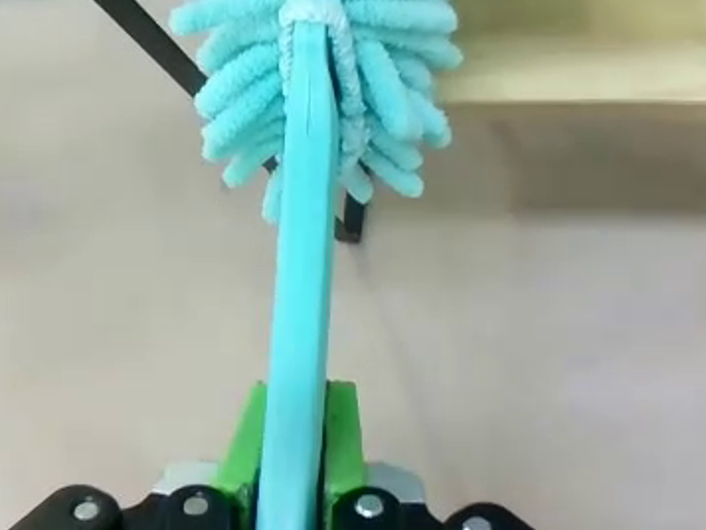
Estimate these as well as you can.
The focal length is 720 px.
Determine whether the spot at [155, 305] or the spot at [70, 22] is closer to the camera. Use a full sentence.

Looking at the spot at [155, 305] and the spot at [70, 22], what sits nearer the lens is the spot at [155, 305].

How far back from the lens is the spot at [501, 262], in meters? Use a full sentence.

The z-distance from the camera to the spot at [501, 262] is 0.369 m.

What's the range from the camera to the spot at [299, 196], in meters? Use a full sentence.

From where the picture was taken, the spot at [299, 196] is about 0.128 m away.

What's the z-distance of the spot at [91, 258] from the camera, in meters? Use a full sentence.

The z-distance from the camera to the spot at [91, 258] is 0.473 m.

closer one? the spot at [184, 398] / the spot at [683, 8]
Use a full sentence.

In this photo, of the spot at [184, 398] and the spot at [683, 8], the one closer to the camera is the spot at [683, 8].

What distance is there between the spot at [155, 305] and the spot at [683, 8], in meters? Use a full sentence.

From the spot at [155, 305] to the spot at [683, 8] it is 0.352 m.

